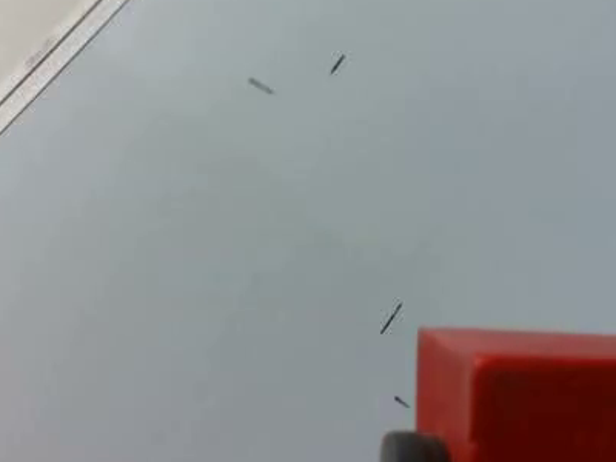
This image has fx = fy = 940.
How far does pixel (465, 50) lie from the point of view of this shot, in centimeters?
About 48.0 cm.
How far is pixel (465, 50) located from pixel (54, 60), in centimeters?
About 20.4 cm.
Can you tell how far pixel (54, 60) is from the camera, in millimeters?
About 459 mm.
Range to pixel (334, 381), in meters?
About 0.423 m.
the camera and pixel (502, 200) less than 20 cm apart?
No.
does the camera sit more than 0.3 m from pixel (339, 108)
Yes.
